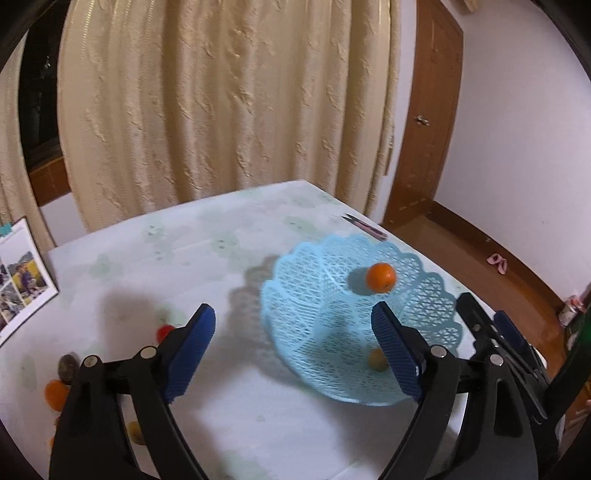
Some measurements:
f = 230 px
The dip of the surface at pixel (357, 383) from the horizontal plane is 43 degrees.
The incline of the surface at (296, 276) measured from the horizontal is 54 degrees.
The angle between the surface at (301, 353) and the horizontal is 48 degrees.
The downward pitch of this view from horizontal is 37 degrees.
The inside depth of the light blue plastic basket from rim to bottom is 4.9 centimetres.
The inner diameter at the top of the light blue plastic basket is 19.9 centimetres.
